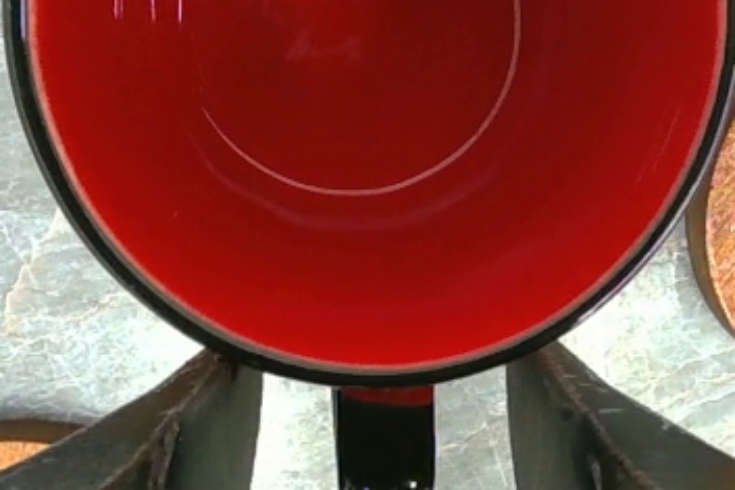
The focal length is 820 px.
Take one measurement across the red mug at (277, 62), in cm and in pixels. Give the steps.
Actual size ≈ 8.9 cm
Endpoints: (11, 62), (733, 62)
Size in the image = 733 - 11 = 722 px
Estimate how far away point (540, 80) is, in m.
0.14
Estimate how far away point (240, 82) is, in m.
0.14
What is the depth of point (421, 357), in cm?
10.9
